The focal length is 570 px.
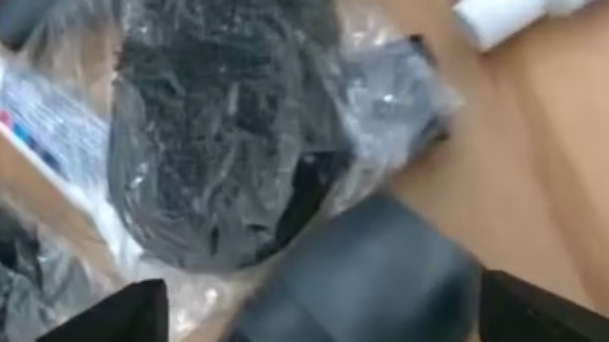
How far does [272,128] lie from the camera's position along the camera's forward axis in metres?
0.145

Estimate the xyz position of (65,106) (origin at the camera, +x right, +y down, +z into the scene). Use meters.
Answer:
(-0.080, -0.022, 0.186)

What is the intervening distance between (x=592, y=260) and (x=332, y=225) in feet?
0.224

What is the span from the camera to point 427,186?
165 millimetres

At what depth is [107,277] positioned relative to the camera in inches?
6.89

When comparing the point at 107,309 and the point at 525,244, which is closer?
the point at 107,309

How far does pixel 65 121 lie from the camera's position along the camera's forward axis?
0.184 meters

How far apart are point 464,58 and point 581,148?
0.041 meters

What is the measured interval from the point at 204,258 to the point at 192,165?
2.5 centimetres

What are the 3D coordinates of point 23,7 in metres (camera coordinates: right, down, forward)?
(-0.095, -0.055, 0.186)

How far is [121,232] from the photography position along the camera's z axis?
171 mm

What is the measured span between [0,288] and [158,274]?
0.061m

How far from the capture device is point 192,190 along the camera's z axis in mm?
150

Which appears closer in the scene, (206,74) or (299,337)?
(299,337)

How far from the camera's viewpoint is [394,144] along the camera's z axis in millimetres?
145

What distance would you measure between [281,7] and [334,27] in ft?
0.048

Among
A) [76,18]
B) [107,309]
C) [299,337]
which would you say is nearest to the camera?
[107,309]

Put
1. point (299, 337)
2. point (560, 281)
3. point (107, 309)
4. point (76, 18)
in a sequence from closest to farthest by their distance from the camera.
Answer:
point (107, 309) < point (299, 337) < point (560, 281) < point (76, 18)

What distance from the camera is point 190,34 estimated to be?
6.19 inches

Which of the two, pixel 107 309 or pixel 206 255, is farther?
pixel 206 255

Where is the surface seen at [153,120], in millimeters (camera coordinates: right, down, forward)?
(-42, -14, 156)

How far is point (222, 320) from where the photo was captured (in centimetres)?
16.8
